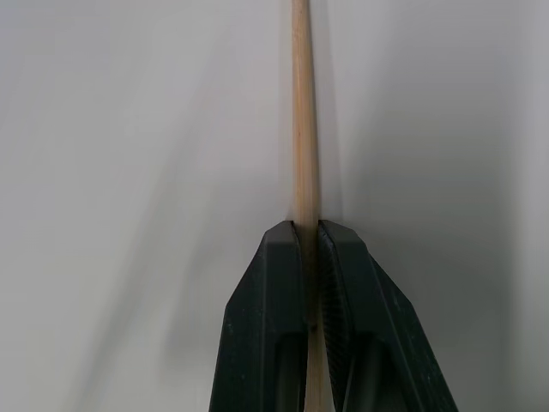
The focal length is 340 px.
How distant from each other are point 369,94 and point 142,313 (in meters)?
0.093

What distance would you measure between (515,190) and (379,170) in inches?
1.58

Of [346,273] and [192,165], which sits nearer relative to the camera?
[346,273]

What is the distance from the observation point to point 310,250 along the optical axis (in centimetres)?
9.1

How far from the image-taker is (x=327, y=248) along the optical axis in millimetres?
78

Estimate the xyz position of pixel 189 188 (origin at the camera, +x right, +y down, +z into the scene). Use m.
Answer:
(-0.026, -0.006, 0.103)

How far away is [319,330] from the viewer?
0.085 m

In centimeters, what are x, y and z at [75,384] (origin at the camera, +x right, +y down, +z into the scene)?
(-5.5, 4.9, 9.3)

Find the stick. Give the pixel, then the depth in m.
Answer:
(300, 128), 0.101 m

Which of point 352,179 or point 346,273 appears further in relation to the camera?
point 352,179

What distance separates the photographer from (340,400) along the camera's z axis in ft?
0.233

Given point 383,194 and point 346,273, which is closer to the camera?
point 346,273

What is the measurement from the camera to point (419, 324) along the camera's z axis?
63 millimetres

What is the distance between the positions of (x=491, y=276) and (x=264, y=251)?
6.5 cm

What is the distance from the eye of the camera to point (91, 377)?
0.306ft

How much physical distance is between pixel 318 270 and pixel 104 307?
62 mm

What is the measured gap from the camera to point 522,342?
0.284ft

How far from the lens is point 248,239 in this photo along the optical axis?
3.88 inches
